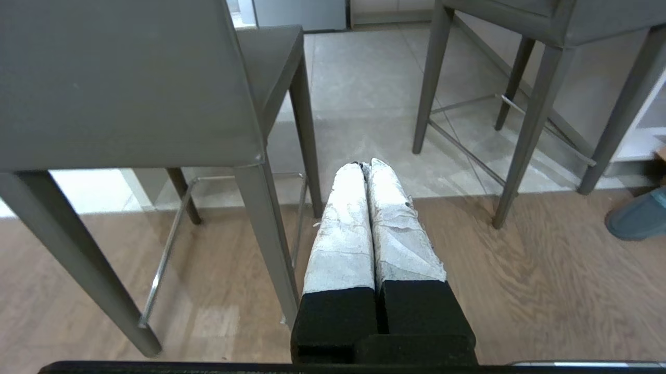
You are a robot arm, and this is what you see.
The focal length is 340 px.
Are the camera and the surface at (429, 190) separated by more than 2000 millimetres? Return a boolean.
False

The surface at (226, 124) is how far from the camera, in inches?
14.6 inches.

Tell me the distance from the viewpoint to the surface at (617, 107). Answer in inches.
34.2 inches.

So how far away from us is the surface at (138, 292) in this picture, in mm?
886 millimetres.

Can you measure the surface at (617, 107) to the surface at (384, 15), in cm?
183.7 centimetres.

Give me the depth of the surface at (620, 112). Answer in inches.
34.1 inches.

